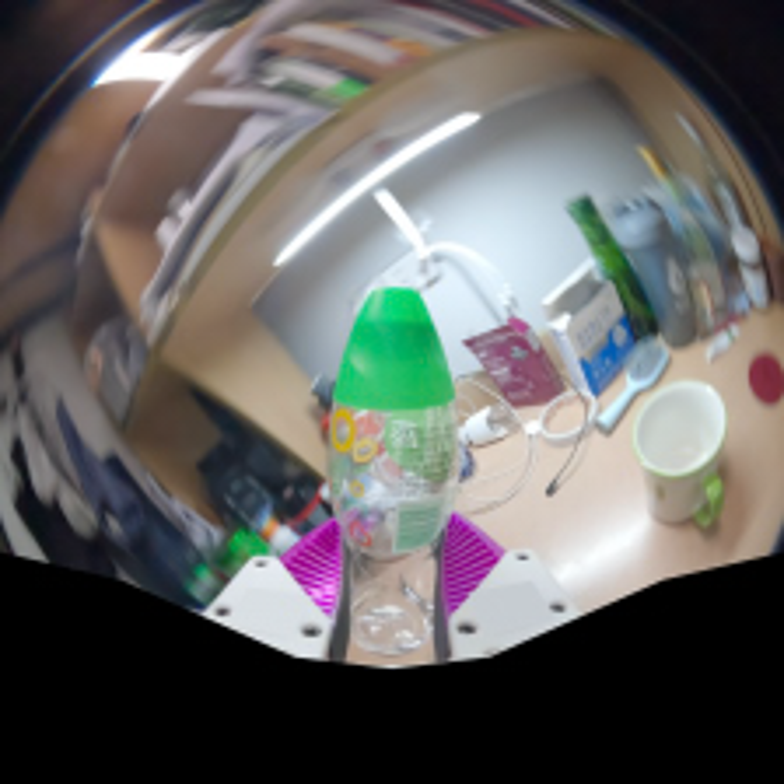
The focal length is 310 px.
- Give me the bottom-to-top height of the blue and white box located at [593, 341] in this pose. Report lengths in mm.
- I'd say 130 millimeters.
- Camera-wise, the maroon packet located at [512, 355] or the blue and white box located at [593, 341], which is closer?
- The blue and white box is closer to the camera.
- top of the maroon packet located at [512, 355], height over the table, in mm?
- Its top is 147 millimeters up.
